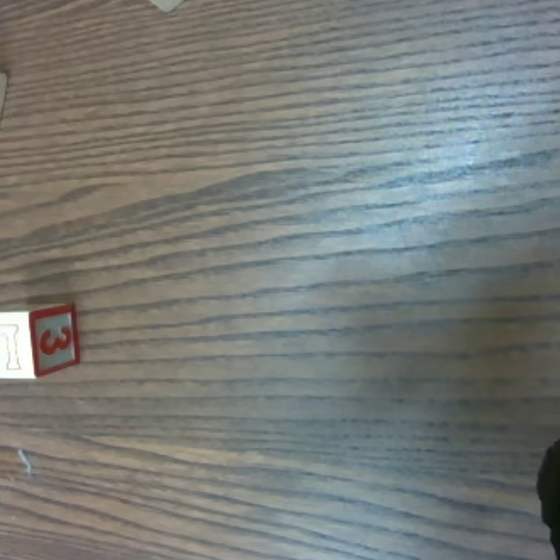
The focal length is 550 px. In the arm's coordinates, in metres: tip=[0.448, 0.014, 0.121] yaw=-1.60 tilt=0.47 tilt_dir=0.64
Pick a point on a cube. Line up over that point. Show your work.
Cube: at (29, 340)
Spot straight below the gripper: (377, 331)
Gap right in the image ≈ -0.144 m
Gap up in the image ≈ -0.007 m
Image right, in the arm's axes = (cos(yaw), sin(yaw)) = (cos(-1.60), sin(-1.60)) = (-0.029, -1.000)
Image up, in the arm's axes = (-sin(yaw), cos(yaw)) = (1.000, -0.029)
Move = gap right · image right + gap up · image up = -0.144 · (-0.029, -1.000) + (-0.007) · (1.000, -0.029) = (-0.003, 0.144) m
New position = tip + move = (0.448, 0.014) + (-0.003, 0.144) = (0.445, 0.158) m
Length of the move = √((-0.003)² + 0.144²) = 0.144 m
Lined up before the move (within 0.02 m)? 0.144 ≥ 0.02, so no
